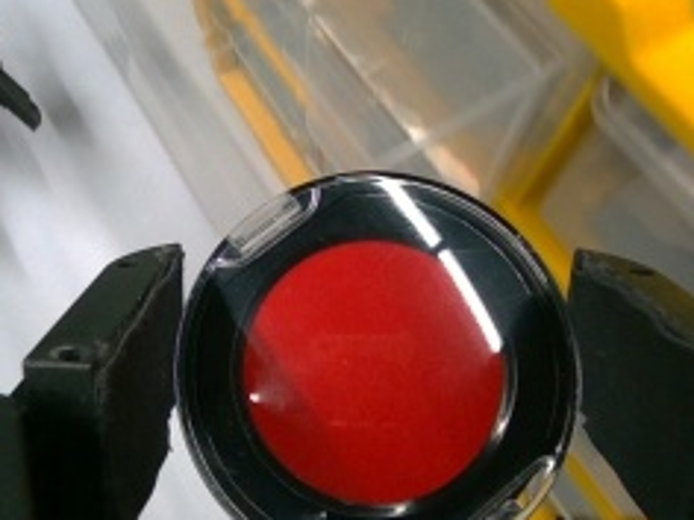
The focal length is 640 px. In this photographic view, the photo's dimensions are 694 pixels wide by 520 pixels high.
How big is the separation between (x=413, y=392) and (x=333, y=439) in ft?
0.038

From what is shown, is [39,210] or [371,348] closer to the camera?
[371,348]

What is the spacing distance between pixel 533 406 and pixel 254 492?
0.118 ft

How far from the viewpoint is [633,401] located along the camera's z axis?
0.267ft

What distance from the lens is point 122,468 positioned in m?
0.068

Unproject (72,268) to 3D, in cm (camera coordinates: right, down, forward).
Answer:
(-18.7, 0.6, 42.2)

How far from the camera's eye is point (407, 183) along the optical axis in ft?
0.284

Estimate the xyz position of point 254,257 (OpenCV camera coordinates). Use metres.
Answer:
(-0.012, 0.000, 0.083)

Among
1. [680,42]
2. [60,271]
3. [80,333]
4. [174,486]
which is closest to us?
[80,333]

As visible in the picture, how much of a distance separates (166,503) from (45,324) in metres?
0.140

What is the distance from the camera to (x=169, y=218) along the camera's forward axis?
1.438 feet

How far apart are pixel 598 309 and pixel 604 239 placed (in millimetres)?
118

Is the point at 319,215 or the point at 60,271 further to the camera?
the point at 60,271

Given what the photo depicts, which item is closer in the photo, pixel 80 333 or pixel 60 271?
pixel 80 333

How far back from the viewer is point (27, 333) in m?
0.405

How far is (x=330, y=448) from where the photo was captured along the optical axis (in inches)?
3.09

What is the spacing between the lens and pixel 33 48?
486 mm

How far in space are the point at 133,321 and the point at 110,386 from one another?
0.010m

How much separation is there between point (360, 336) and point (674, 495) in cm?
3.9

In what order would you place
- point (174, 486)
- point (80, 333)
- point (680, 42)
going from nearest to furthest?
point (80, 333) → point (680, 42) → point (174, 486)

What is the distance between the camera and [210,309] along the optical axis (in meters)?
0.081

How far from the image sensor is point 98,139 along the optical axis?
0.459m

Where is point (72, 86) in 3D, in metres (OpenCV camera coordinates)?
(-0.212, -0.133, 0.474)
